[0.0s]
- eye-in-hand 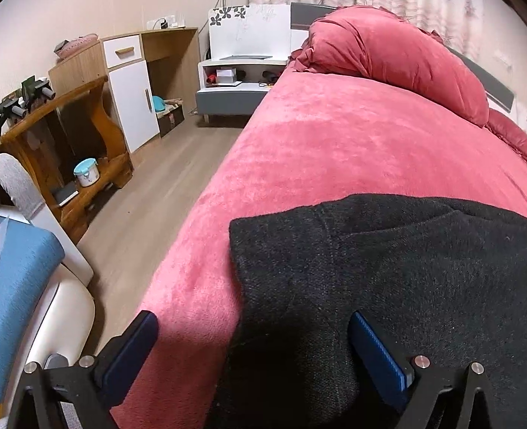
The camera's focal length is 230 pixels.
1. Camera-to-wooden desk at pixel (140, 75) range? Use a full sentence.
From the viewpoint of this photo, the wooden desk at pixel (140, 75) is 92.3 cm away.
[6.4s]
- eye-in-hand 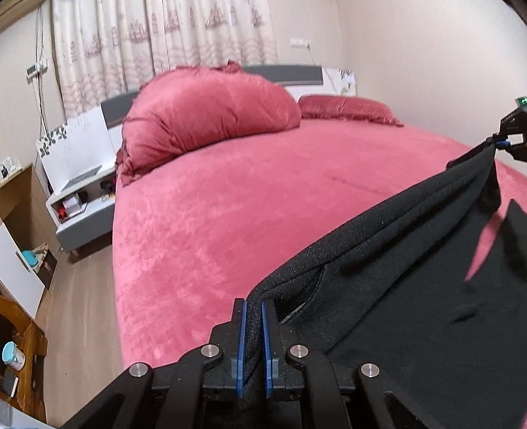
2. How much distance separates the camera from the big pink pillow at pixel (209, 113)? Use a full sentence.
The big pink pillow at pixel (209, 113) lies at roughly 84.3 cm from the camera.
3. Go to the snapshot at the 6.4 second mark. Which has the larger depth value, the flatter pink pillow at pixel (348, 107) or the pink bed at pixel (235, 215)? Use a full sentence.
Looking at the flatter pink pillow at pixel (348, 107) and the pink bed at pixel (235, 215), the one further back is the flatter pink pillow.
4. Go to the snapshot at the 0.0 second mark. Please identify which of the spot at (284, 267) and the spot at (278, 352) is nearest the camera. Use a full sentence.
Of the spot at (278, 352) and the spot at (284, 267), the one nearer the lens is the spot at (278, 352).
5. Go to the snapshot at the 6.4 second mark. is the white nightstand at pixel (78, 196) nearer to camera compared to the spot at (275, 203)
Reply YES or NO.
NO
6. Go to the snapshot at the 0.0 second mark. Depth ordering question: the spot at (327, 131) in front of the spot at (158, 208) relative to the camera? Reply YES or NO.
YES
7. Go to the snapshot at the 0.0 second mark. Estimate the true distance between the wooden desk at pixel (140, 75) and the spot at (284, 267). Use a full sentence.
The segment joining the wooden desk at pixel (140, 75) and the spot at (284, 267) has a length of 128.5 cm.
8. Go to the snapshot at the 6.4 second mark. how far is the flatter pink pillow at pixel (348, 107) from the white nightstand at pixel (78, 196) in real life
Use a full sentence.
From the white nightstand at pixel (78, 196) to the flatter pink pillow at pixel (348, 107) it is 178.7 cm.
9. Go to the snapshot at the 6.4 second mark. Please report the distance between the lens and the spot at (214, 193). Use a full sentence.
Along the camera's viewing axis, the spot at (214, 193) is 51.5 cm out.
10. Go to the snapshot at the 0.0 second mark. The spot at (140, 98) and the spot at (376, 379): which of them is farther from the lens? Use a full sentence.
Between the spot at (140, 98) and the spot at (376, 379), the greater distance from the camera belongs to the spot at (140, 98).
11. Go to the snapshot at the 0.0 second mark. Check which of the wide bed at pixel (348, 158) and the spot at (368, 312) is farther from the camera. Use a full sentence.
Between the wide bed at pixel (348, 158) and the spot at (368, 312), the object deeper in the scene is the wide bed at pixel (348, 158).
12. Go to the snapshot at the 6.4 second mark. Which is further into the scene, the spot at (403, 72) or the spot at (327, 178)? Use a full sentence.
Between the spot at (403, 72) and the spot at (327, 178), the object deeper in the scene is the spot at (403, 72).
